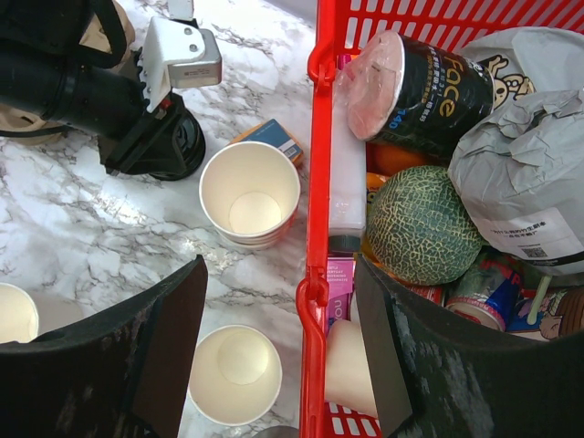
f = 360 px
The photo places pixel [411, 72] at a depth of 29.7 cm.
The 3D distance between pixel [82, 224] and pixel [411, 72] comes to 42.6 cm.
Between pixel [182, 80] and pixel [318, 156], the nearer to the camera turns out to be pixel [318, 156].
